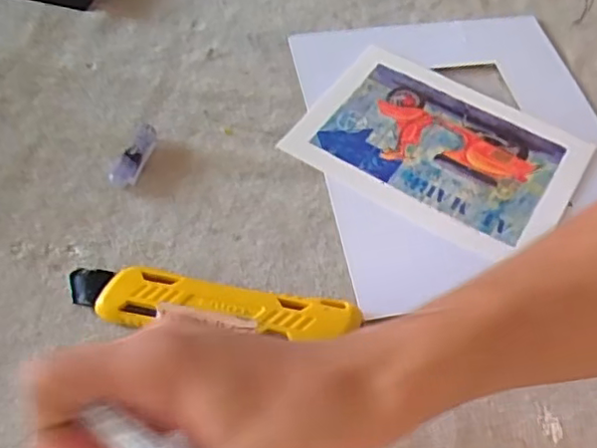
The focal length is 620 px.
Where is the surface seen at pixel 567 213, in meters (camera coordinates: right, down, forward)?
(0.156, -0.006, 0.359)

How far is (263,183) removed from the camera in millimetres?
367

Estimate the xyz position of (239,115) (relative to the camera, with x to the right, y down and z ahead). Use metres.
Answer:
(-0.038, -0.069, 0.397)

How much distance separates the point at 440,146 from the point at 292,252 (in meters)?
0.119

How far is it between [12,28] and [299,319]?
0.303 metres

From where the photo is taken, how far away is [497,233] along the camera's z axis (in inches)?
13.74

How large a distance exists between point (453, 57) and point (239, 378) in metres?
0.314

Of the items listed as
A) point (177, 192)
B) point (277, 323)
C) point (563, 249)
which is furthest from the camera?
point (177, 192)

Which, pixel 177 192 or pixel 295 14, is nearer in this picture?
pixel 177 192

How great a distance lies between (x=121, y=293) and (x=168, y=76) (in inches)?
6.67

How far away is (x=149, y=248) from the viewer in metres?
0.337

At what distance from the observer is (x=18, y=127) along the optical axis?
0.382 m

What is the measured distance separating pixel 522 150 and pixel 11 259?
0.999ft

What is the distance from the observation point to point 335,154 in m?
0.377

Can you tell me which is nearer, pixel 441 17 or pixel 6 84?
pixel 6 84

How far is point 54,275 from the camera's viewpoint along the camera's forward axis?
0.324 m

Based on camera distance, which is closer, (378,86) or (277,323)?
(277,323)

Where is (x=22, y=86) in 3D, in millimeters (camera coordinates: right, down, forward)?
(-179, -89, 402)

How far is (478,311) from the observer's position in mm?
230

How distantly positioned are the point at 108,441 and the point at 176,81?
0.268 metres

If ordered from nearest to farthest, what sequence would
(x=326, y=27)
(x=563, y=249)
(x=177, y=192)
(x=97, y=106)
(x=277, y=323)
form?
(x=563, y=249) → (x=277, y=323) → (x=177, y=192) → (x=97, y=106) → (x=326, y=27)

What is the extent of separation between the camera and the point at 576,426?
291 millimetres

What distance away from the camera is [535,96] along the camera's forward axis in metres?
0.425
